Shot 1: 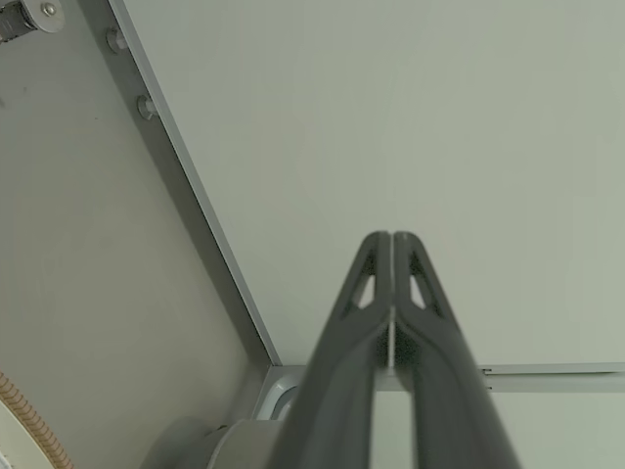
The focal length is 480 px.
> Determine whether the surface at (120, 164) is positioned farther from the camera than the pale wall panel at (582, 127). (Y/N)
Y
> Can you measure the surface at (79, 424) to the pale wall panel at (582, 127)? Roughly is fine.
724 millimetres
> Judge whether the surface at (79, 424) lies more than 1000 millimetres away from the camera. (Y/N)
N
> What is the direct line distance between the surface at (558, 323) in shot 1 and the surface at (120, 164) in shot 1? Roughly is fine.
723 millimetres
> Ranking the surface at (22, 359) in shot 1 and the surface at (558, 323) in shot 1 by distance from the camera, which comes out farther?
The surface at (558, 323) in shot 1
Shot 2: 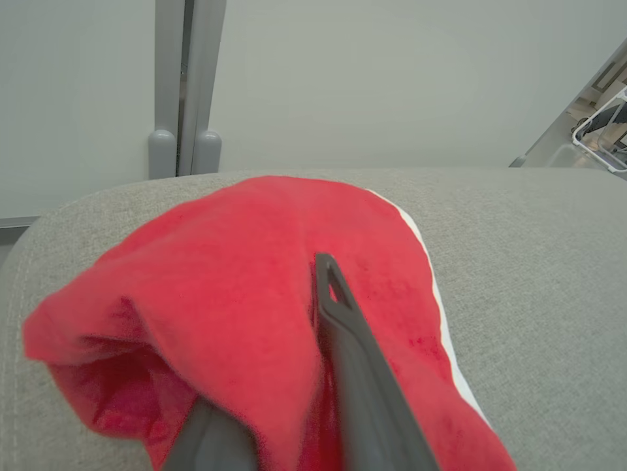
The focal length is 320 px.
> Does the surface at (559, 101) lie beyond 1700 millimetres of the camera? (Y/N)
N
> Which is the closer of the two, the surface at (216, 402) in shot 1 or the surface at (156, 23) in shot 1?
The surface at (156, 23) in shot 1
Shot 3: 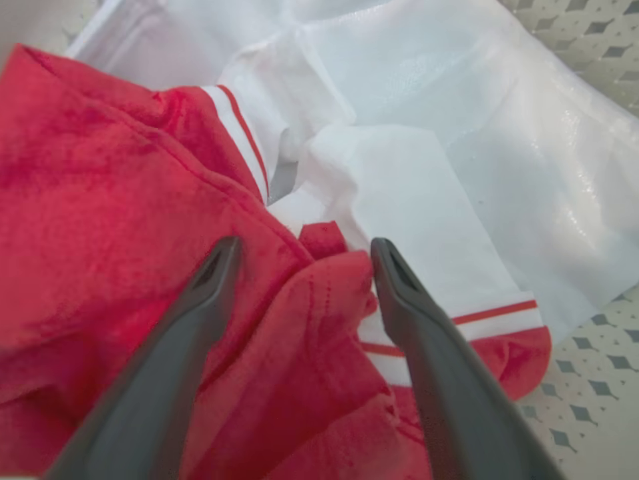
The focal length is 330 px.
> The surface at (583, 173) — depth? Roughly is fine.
140 millimetres
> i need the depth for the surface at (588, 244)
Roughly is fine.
143 millimetres
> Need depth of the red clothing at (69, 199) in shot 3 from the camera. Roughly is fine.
76 millimetres
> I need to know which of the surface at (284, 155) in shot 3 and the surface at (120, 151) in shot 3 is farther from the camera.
The surface at (284, 155) in shot 3
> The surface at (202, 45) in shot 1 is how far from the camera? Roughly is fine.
631 millimetres
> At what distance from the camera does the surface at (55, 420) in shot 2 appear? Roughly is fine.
126 millimetres
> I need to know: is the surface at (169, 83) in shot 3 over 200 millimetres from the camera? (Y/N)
N
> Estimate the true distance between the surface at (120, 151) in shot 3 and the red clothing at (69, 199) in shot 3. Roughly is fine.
18 millimetres
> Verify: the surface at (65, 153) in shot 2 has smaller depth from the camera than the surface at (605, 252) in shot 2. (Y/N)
N
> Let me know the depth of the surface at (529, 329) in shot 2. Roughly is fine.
223 millimetres
